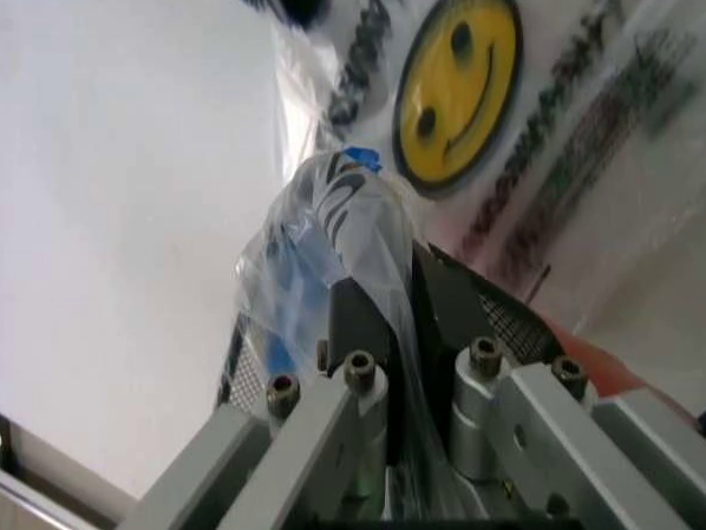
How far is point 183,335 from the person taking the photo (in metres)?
0.534

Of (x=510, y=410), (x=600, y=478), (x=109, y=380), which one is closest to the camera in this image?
(x=600, y=478)

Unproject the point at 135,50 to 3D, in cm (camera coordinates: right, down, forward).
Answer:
(-22.2, -16.4, 38.6)

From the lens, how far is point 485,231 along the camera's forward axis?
346 millimetres

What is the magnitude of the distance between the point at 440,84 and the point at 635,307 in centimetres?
25.0

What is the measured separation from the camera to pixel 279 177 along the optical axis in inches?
15.98

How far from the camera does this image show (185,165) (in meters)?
0.426

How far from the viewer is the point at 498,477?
94 mm

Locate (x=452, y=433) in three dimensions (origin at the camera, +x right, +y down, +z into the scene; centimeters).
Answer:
(2.6, 3.2, 9.8)

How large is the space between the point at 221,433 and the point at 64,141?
1.667ft

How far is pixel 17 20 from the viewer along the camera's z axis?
39.9cm

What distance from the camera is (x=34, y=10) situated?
39.0 cm

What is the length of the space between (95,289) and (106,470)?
1.130 feet

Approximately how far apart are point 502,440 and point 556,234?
29.2 centimetres

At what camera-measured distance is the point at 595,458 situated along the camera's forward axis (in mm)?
64

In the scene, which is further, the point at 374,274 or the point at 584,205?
the point at 584,205

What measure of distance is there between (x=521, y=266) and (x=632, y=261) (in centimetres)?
8.6

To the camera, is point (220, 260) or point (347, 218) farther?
point (220, 260)

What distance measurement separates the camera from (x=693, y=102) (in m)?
0.265

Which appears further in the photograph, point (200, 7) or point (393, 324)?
point (200, 7)

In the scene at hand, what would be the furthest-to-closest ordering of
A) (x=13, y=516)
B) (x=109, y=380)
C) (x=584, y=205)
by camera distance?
1. (x=13, y=516)
2. (x=109, y=380)
3. (x=584, y=205)

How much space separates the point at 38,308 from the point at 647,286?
2.580 ft

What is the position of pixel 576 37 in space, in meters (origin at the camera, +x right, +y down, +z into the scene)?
(0.163, -0.124, 0.276)
